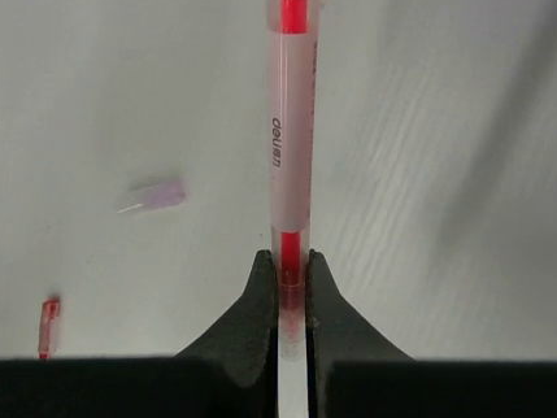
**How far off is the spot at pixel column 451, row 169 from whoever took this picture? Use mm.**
189 mm

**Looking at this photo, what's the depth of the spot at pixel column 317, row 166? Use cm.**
21.8 cm

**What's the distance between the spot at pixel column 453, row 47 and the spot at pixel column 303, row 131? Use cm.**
11.1 cm

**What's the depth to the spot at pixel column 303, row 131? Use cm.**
10.0 cm

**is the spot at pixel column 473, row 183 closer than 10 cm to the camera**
nope

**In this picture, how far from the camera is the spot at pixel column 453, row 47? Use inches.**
7.1 in

